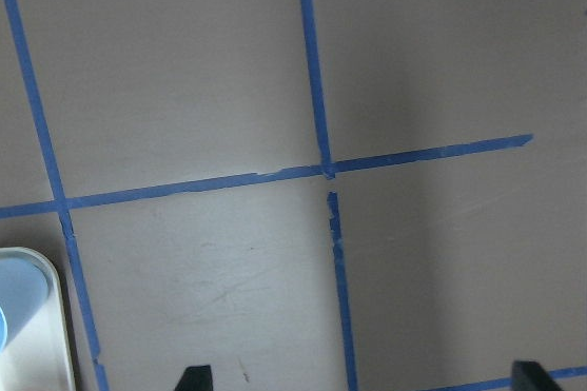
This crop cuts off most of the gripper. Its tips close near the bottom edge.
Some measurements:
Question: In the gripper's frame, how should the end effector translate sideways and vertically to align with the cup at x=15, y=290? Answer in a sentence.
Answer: Aligning the claw with the cup at x=15, y=290 in the gripper frame takes 10.3 inches to the left and 1.7 inches down.

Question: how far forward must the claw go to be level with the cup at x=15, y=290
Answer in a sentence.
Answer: Along where the gripper points, the separation between its tips and the cup at x=15, y=290 is 9.0 inches.

